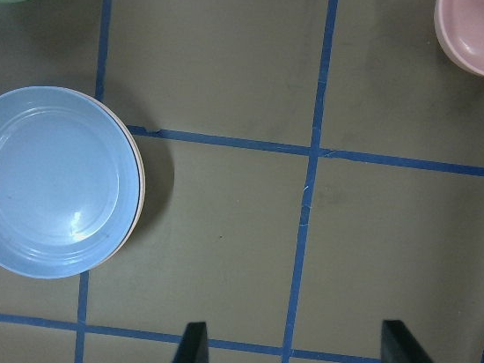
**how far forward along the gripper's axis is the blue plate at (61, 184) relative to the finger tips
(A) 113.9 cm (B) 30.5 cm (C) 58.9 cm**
(B)

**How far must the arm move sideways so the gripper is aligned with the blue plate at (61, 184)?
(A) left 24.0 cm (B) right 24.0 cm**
(A)

